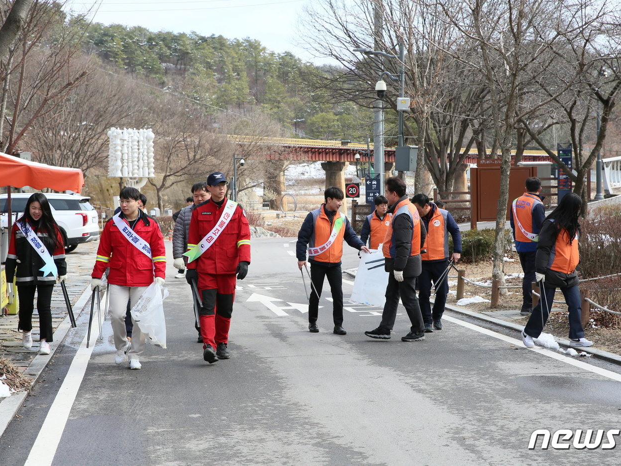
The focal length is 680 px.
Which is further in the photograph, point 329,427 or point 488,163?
point 488,163

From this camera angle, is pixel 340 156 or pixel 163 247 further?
pixel 340 156

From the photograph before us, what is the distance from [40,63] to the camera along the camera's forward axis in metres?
20.8

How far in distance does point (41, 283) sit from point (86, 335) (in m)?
1.58

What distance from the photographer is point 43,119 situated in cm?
2658

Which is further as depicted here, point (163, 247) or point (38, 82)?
point (38, 82)

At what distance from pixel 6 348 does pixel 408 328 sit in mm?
4952

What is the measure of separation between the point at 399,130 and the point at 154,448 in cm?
1685

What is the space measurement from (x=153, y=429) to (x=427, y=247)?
5.06 metres

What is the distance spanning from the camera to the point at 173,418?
5206 mm

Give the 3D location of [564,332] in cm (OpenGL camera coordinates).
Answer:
(315, -124, -835)

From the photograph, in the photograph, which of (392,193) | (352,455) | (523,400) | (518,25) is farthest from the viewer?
(518,25)

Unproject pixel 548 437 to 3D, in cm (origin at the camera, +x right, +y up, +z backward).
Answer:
(162, -139, -459)

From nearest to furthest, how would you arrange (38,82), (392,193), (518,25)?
(392,193)
(518,25)
(38,82)

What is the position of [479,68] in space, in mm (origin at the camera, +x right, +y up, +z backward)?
(3592, 3492, -14320)

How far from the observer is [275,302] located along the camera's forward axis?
1206cm

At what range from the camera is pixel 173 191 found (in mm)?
63904

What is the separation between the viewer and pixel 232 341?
27.4ft

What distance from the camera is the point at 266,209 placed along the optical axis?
7418cm

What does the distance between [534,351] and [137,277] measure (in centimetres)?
433

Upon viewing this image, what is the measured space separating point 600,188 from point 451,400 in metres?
26.8

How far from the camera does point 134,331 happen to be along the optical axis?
272 inches

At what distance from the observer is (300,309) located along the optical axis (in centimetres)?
1115
